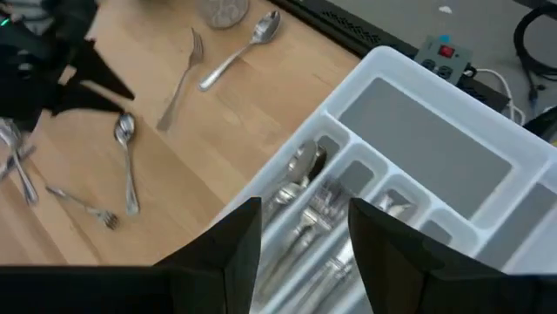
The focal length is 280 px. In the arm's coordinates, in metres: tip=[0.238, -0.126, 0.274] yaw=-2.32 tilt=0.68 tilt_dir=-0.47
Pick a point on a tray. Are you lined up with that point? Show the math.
Tray: pixel (427, 131)
Where the gripper would land if lowered straight down: (334, 233)
Gap right in the image ≈ 0.132 m
Gap up in the image ≈ 0.135 m
Image right, in the arm's axes = (cos(yaw), sin(yaw)) = (cos(-2.32), sin(-2.32)) = (-0.681, -0.732)
Image up, in the arm's axes = (-sin(yaw), cos(yaw)) = (0.732, -0.681)
Move = gap right × image right + gap up × image up = 0.132 × (-0.681, -0.732) + 0.135 × (0.732, -0.681) = (0.009, -0.189) m
New position = tip + move = (0.238, -0.126) + (0.009, -0.189) = (0.247, -0.315) m
Length of the move = √(0.009² + (-0.189)²) = 0.189 m
Lined up (within 0.02 m)? 0.189 ≥ 0.02, so no
